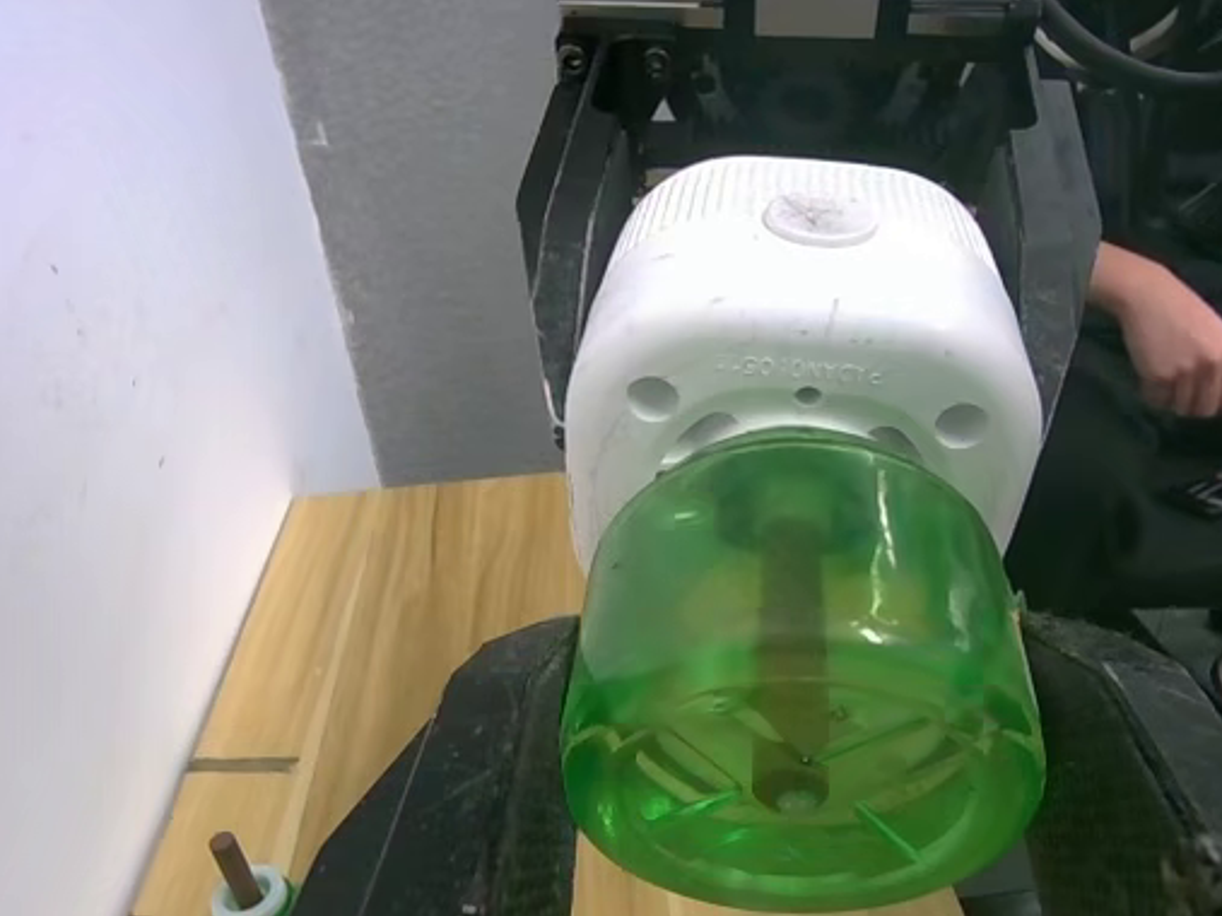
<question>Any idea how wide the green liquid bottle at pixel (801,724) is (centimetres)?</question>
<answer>3.7</answer>
